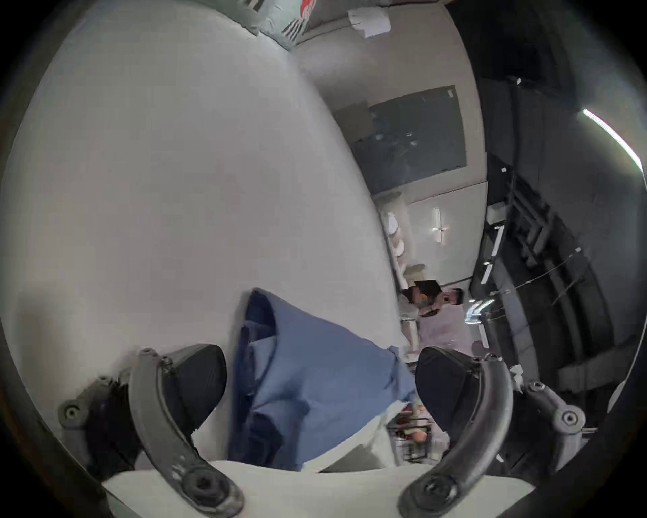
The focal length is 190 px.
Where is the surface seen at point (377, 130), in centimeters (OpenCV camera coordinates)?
(78.1, -185.9, 230.2)

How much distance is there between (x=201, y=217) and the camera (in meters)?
0.098

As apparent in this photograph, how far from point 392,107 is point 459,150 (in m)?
1.347

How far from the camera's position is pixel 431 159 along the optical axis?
252.9 centimetres

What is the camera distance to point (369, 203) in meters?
1.160

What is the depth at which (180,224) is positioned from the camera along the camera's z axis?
0.084 meters

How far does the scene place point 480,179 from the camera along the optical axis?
262.7cm

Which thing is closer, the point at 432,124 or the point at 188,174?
the point at 188,174

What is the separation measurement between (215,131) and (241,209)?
7.2 centimetres

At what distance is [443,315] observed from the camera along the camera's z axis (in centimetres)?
619.9

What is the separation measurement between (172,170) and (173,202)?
2.1 centimetres

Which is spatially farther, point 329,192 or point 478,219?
point 478,219

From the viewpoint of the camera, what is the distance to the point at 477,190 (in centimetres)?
280.2

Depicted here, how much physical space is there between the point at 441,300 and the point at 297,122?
205.8cm

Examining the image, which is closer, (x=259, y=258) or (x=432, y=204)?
(x=259, y=258)

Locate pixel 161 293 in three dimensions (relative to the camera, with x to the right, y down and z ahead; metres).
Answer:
(-0.076, 0.016, 0.067)

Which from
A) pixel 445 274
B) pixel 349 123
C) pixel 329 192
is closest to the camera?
pixel 329 192

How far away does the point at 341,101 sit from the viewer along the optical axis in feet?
6.529

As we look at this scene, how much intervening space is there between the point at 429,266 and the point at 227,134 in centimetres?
538.1

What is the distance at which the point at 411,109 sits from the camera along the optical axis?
1.970 meters

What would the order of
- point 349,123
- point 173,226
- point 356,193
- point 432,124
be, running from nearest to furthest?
point 173,226 → point 356,193 → point 349,123 → point 432,124

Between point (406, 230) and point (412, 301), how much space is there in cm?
192.5

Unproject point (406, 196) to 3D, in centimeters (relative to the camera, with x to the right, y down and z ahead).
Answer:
(148.6, -113.2, 314.2)
